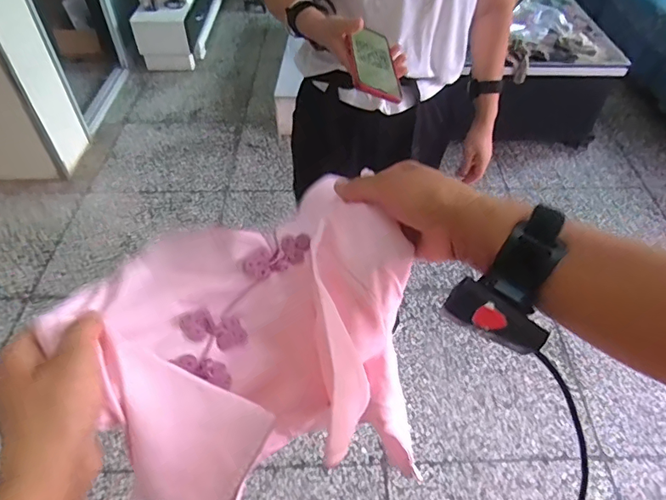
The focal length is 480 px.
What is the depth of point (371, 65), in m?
0.70
